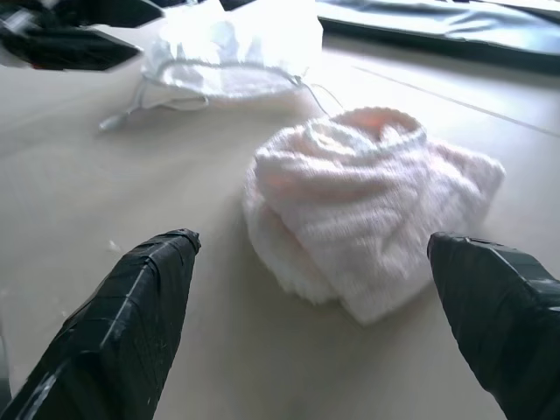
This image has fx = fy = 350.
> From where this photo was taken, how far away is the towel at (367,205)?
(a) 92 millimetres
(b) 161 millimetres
b
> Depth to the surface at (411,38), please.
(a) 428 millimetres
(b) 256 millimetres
a
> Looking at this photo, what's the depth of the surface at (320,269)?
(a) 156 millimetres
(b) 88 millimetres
a
